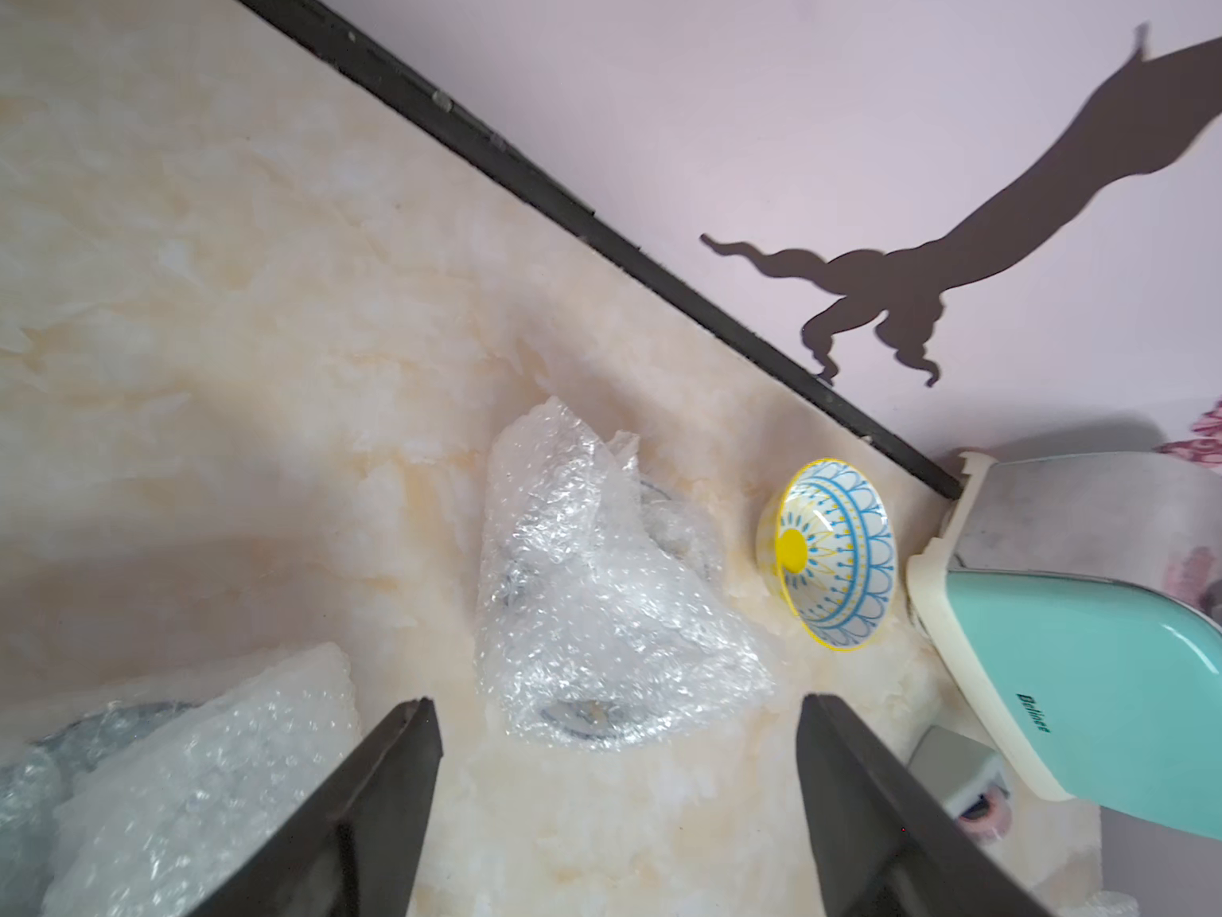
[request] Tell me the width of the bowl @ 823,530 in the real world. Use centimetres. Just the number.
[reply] 10.8
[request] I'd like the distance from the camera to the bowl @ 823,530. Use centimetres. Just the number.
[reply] 41.6
